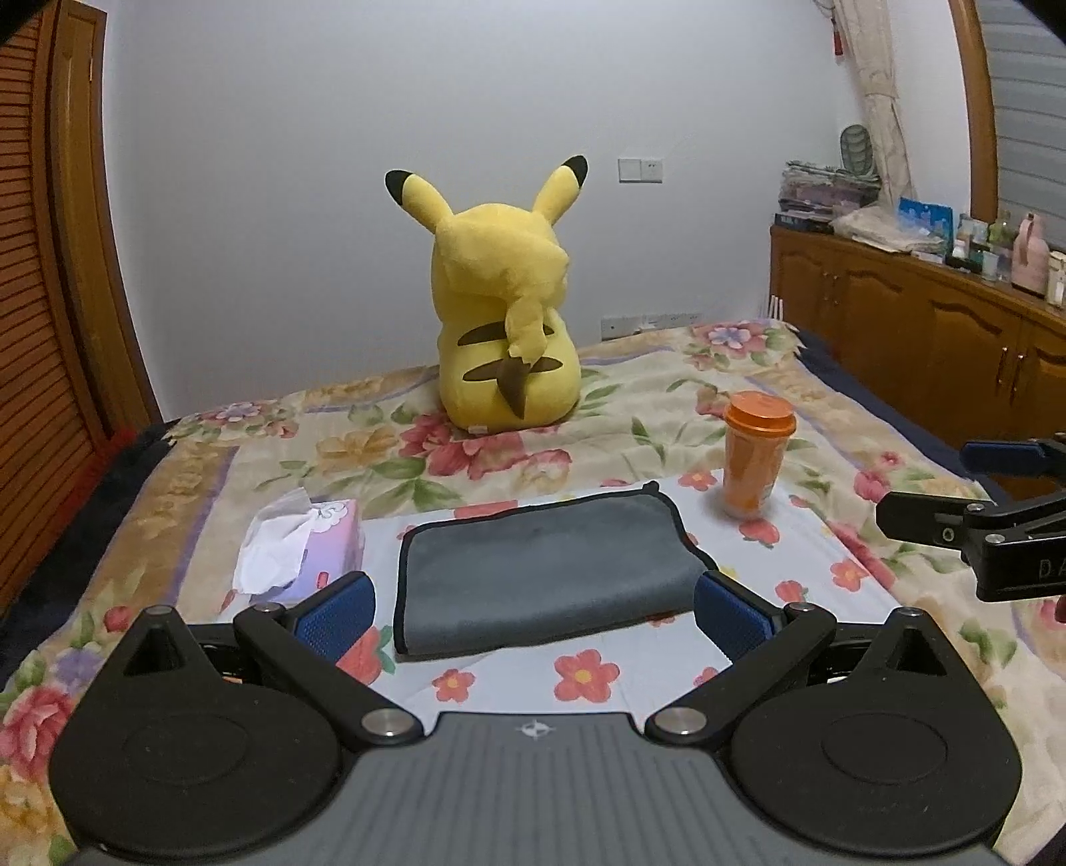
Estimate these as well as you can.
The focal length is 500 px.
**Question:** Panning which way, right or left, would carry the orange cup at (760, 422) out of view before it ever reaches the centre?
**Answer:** Left.

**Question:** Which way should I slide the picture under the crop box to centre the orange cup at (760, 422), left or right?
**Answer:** Left.

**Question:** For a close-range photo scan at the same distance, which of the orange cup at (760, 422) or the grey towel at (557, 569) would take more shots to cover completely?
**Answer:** The grey towel.

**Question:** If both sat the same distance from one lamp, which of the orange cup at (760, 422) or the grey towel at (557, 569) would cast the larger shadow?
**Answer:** The grey towel.

